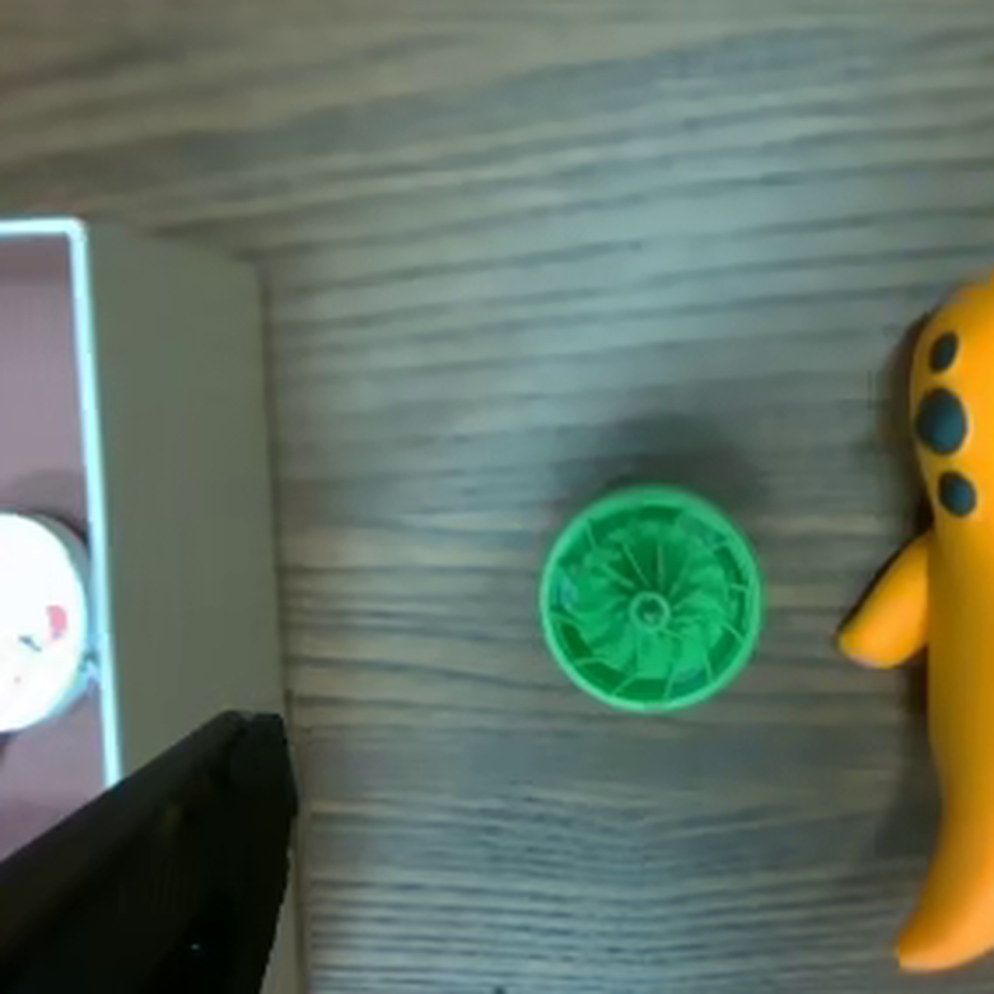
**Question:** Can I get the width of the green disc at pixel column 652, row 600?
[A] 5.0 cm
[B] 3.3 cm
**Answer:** [A]

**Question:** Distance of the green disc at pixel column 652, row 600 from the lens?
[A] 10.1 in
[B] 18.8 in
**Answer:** [A]

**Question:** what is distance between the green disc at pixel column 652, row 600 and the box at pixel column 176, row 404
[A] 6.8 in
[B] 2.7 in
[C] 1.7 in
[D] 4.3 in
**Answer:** [D]

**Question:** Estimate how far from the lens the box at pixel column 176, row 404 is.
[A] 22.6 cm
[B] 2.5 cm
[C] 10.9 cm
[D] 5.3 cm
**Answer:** [A]

